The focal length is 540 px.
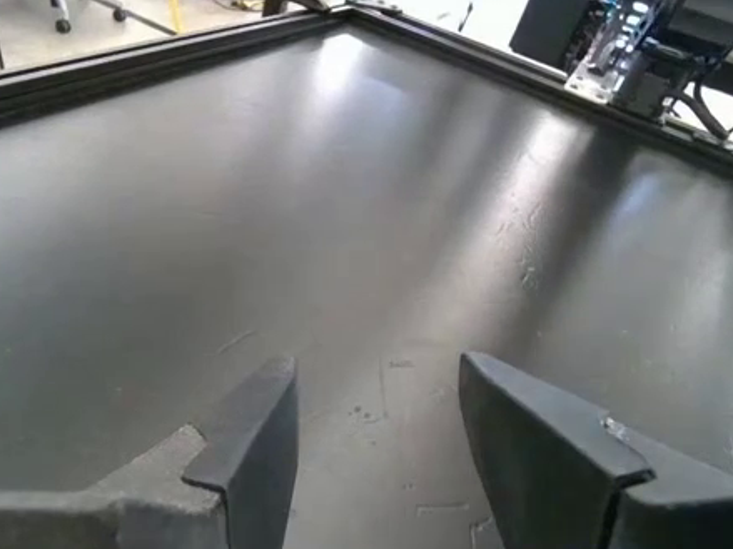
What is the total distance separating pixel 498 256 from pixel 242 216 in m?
0.175

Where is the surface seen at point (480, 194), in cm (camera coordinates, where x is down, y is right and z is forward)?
(-6.5, 9.1, 44.7)

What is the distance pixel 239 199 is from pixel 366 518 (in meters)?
0.221

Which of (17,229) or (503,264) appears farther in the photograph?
(503,264)

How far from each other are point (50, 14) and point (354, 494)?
9.557 ft

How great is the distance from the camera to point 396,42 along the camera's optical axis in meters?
0.750

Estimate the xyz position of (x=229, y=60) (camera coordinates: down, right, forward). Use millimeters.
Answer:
(-219, -141, 549)

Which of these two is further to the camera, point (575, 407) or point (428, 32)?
point (428, 32)

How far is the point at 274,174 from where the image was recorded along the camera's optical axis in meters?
0.387

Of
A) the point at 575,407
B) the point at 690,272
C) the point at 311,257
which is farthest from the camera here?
the point at 690,272

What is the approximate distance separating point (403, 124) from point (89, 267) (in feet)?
1.145

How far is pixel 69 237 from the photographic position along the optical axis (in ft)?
0.902

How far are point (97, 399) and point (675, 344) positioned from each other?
33.3cm

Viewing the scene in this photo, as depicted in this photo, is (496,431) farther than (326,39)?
No

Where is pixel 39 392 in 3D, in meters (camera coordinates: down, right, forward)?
(0.047, -0.129, 0.202)

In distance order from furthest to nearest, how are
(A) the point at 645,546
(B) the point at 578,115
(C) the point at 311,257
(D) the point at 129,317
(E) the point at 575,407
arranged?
1. (B) the point at 578,115
2. (C) the point at 311,257
3. (D) the point at 129,317
4. (E) the point at 575,407
5. (A) the point at 645,546

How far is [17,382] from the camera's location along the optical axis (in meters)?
0.202

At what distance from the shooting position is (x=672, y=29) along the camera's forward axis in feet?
1.868

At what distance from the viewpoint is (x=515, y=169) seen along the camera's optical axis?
507 millimetres

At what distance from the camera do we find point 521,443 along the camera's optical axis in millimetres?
81

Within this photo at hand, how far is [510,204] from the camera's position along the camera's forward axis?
0.447 meters

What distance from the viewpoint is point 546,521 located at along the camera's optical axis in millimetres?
74

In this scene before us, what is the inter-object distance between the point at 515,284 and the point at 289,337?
0.538 ft
